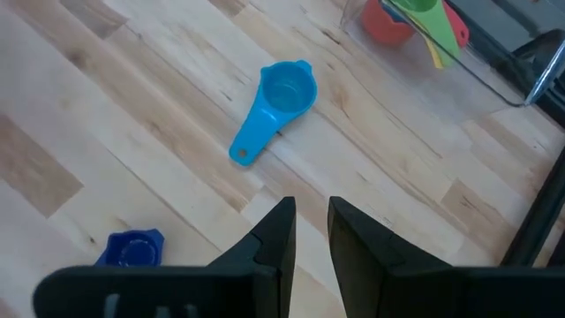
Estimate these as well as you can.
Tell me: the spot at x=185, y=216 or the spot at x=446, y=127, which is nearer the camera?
spot at x=185, y=216
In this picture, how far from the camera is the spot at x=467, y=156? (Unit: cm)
38.7
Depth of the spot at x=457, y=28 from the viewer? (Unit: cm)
36.4
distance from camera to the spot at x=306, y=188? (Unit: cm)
34.4
